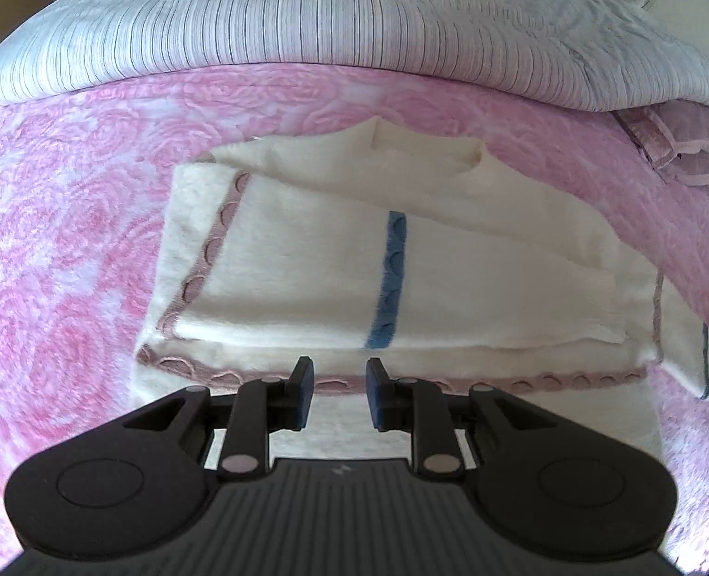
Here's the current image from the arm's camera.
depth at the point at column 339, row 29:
14.9 inches
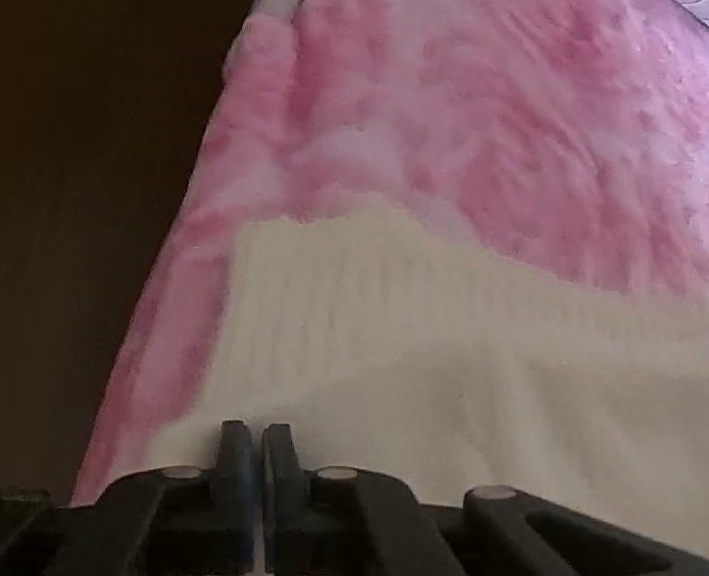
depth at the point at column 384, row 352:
7.4 inches
